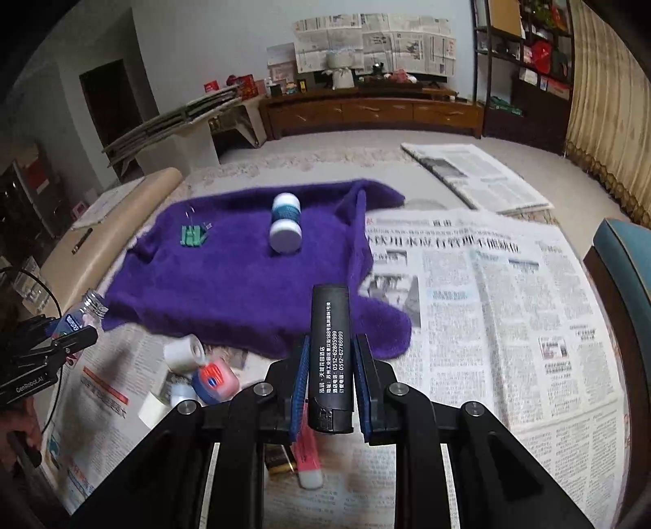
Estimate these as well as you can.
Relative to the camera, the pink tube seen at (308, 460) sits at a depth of 14 cm.
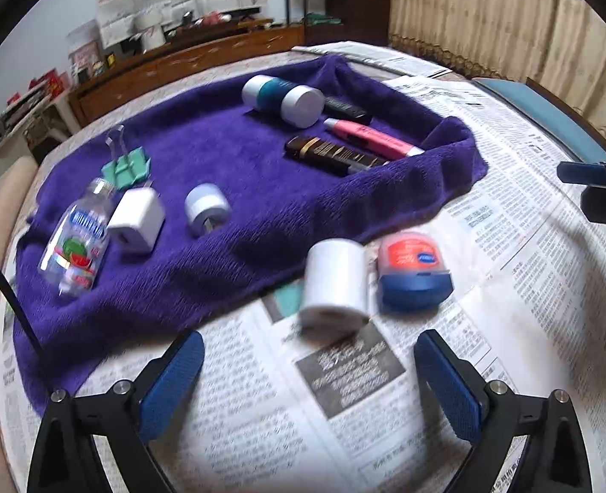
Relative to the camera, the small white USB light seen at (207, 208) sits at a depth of 13 cm.
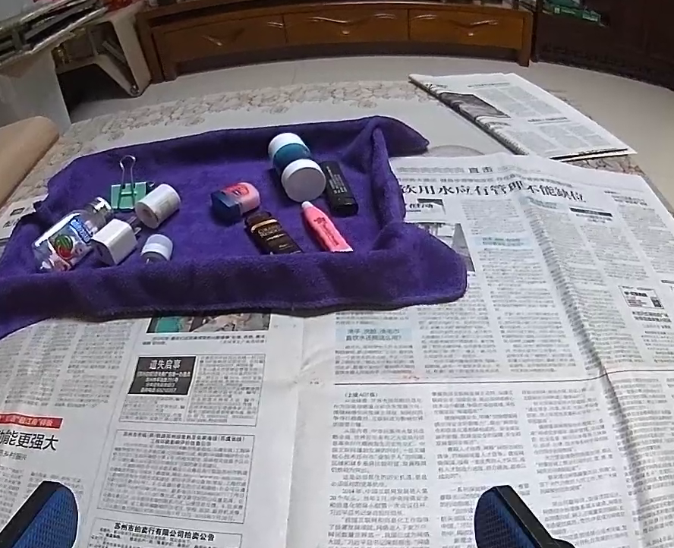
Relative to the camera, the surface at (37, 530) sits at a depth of 7 cm.
